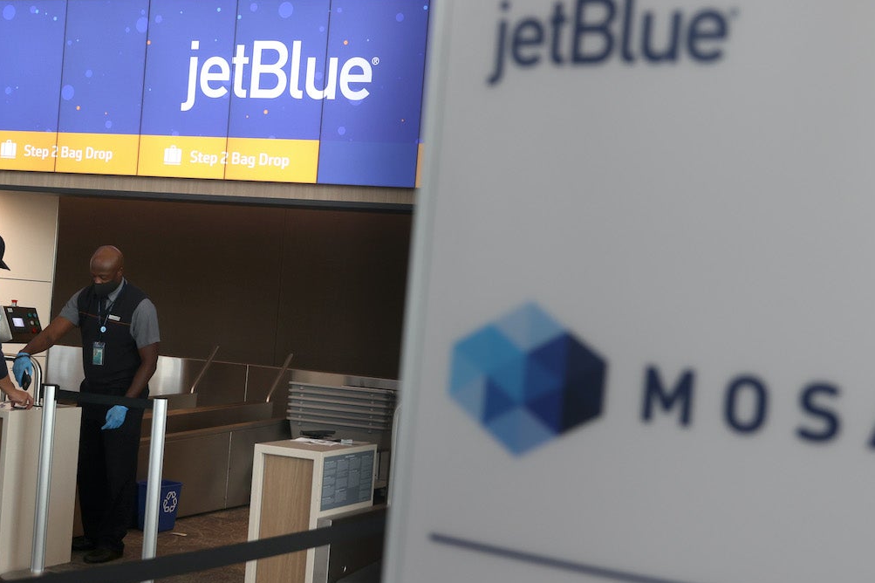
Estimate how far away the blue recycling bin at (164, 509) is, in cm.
689.5
